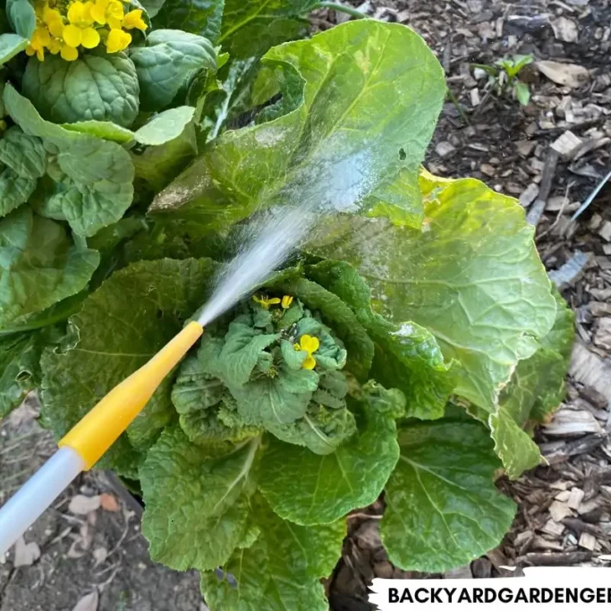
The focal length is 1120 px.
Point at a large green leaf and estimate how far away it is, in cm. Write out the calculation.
Position in the image: (462, 290)
Endpoints: (420, 180), (538, 460)
Span in the image = √((538 - 420)² + (460 - 180)²) = 304 px
True span ≈ 15.1 cm
Distance = focal length × true span / span in the image = 1120 × 15.1 / 304 = 55.6 cm
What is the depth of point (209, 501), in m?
0.550
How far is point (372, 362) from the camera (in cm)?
56.3
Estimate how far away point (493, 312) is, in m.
0.545
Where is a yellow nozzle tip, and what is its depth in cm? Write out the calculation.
Position in the image: (127, 399)
Endpoints: (78, 453), (200, 325)
Span in the image = √((200 - 78)² + (453 - 325)²) = 177 px
True span ≈ 7.7 cm
Distance = focal length × true span / span in the image = 1120 × 7.7 / 177 = 48.7 cm
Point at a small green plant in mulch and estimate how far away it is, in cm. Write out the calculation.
Position in the image: (509, 77)
Endpoints: (496, 63), (530, 101)
Span in the image = √((530 - 496)² + (101 - 63)²) = 51 px
True span ≈ 3.2 cm
Distance = focal length × true span / span in the image = 1120 × 3.2 / 51 = 70.3 cm
